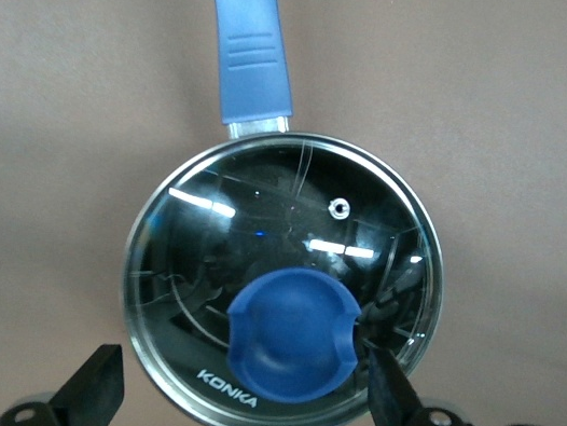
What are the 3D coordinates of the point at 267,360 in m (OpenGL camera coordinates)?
(-0.007, -0.063, -0.177)

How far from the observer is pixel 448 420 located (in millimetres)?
104

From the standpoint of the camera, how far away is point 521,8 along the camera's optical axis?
300 mm

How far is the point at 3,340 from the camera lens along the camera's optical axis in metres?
0.297

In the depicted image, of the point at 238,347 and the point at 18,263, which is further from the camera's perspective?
the point at 18,263

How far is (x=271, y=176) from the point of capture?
21.3 cm

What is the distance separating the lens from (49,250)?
0.957ft

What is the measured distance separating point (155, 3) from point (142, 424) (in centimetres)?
30.6

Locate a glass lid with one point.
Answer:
[280, 220]

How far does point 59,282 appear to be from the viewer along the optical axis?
0.295 m

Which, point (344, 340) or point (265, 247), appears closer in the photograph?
point (344, 340)

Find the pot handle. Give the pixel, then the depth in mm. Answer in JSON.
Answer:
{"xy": [248, 37], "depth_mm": 199}

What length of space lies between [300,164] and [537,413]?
1.011 ft

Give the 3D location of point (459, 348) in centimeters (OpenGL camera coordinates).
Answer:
(14.0, -10.8, -33.2)

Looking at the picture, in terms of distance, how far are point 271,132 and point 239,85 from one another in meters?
0.030

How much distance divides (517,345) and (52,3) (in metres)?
0.425

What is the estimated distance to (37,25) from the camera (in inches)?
10.69

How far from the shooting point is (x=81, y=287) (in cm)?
29.7

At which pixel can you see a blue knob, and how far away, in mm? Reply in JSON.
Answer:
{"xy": [294, 333], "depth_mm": 178}
